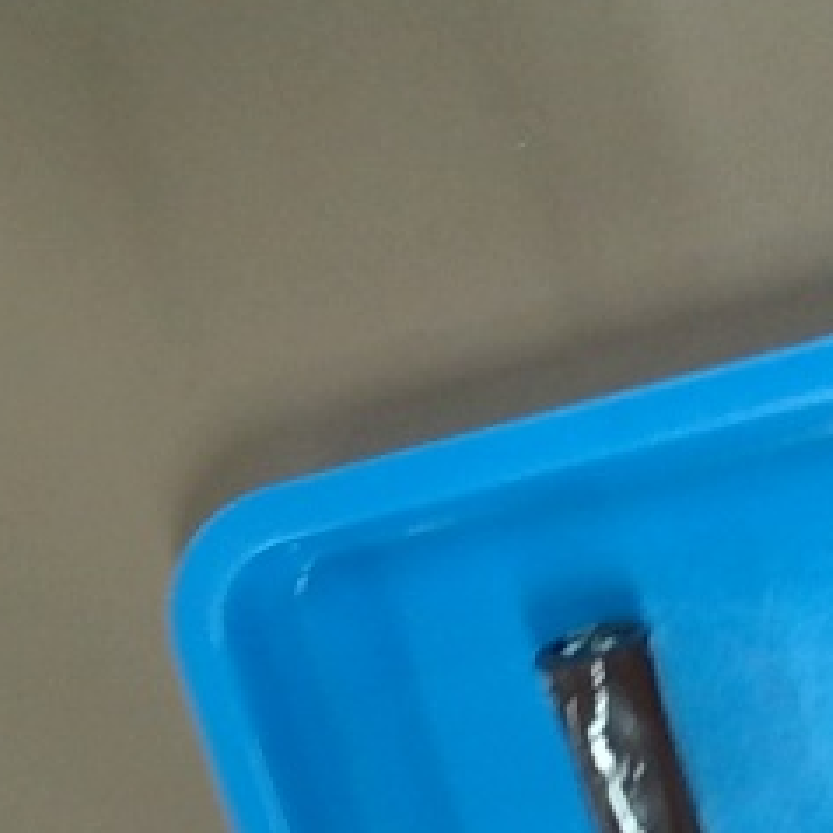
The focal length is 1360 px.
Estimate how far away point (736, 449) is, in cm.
33.3
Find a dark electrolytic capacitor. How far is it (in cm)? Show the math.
Location: (603, 677)
Opposite edges: (578, 772), (674, 740)
Size in the image = sqrt((674 - 578)^2 + (772 - 740)^2) = 101 px
Real size: about 2.5 cm
Depth = focal length * real size / size in the image = 1360 * 2.5 / 101 = 33.7 cm
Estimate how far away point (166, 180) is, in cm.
34.1
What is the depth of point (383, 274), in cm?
33.9
